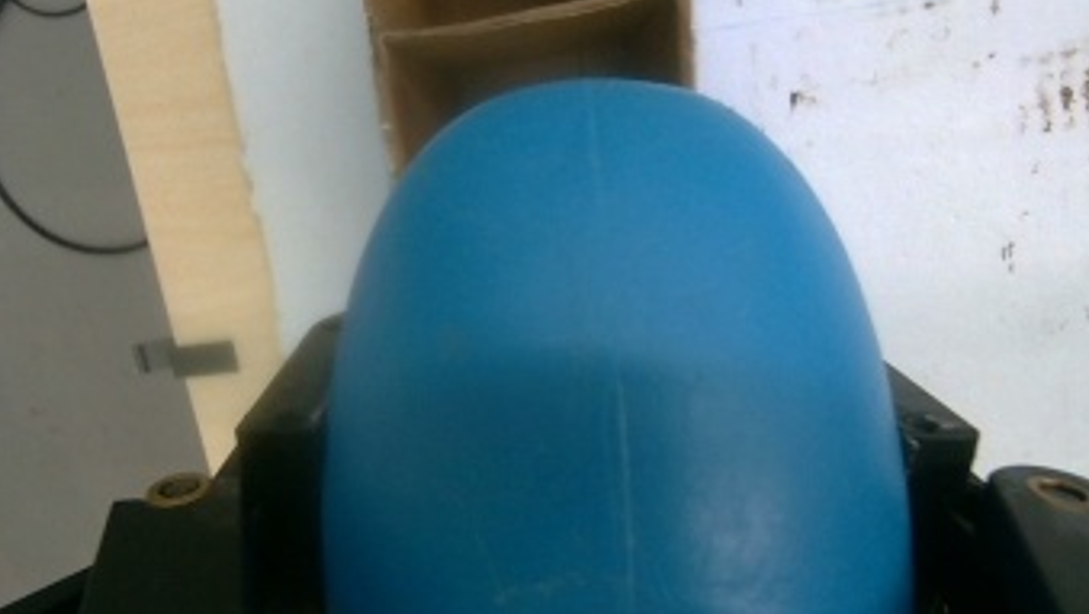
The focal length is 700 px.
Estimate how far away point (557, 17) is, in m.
0.21
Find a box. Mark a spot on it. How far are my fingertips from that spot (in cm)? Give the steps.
Where the fingertips would meet: at (561, 381), depth ≈ 11.4 cm
Box: at (493, 20), depth ≈ 21.5 cm
Forward = object depth − fingertip depth = 21.5 − 11.4 = 10.1 cm
Right of the fingertips ≈ -1.2 cm
Down from the fingertips ≈ -10.5 cm
Distance = √(forward² + right² + down²) = √(10.1² + (-1.2)² + (-10.5)²) = 14.6 cm
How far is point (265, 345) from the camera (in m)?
0.45
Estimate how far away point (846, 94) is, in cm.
36.3
